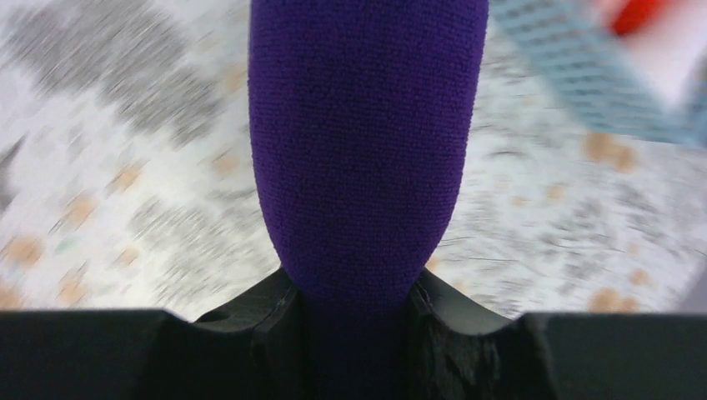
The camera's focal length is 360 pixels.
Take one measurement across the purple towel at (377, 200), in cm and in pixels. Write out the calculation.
True size: about 5.2 cm
Edge pixels: (260, 200), (455, 200)
Size in the image = 455 - 260 = 195 px
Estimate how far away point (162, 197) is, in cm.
24.4
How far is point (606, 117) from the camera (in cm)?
29.9
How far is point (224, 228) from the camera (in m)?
0.26
